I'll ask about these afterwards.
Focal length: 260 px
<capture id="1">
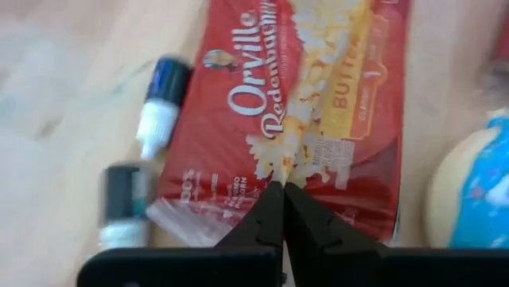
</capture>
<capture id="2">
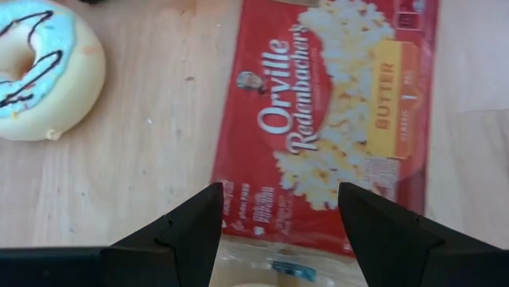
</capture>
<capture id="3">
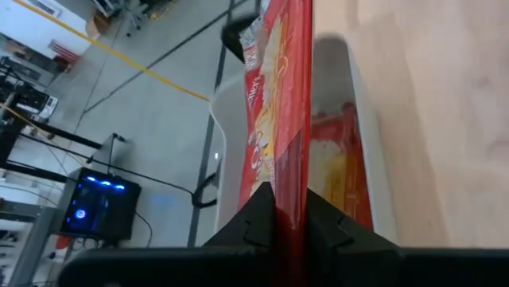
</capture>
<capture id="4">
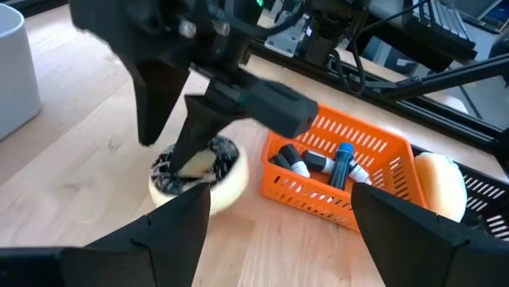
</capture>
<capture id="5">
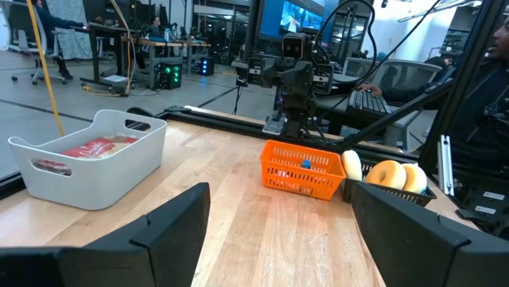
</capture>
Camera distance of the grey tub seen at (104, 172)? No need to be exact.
33 centimetres

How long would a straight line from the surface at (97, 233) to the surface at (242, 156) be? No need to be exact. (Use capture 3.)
202 centimetres

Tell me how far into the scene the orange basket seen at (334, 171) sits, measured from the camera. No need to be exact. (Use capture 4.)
27 centimetres

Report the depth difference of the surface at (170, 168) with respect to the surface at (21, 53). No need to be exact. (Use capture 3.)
-298 centimetres

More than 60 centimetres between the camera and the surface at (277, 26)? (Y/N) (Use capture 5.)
Y

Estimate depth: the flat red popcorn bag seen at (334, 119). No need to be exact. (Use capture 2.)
13 centimetres

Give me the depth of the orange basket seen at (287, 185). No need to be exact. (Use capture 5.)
47 centimetres

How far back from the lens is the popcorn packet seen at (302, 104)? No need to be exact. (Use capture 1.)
11 centimetres

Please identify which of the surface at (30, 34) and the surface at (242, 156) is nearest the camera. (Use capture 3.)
The surface at (242, 156)

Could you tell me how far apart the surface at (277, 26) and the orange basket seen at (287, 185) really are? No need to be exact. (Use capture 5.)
77 centimetres

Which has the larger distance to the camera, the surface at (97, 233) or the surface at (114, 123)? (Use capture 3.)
The surface at (114, 123)

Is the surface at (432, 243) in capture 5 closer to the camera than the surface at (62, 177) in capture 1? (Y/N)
Y

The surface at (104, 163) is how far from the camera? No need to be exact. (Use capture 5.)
33 centimetres

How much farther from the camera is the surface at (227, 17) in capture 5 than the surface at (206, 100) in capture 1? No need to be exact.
466 centimetres

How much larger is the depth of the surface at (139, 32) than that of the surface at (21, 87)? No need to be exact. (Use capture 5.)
60 centimetres

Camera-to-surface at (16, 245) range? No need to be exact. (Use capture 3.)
191 centimetres

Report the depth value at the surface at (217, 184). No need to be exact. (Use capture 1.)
11 centimetres

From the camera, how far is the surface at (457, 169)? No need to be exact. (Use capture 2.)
13 centimetres

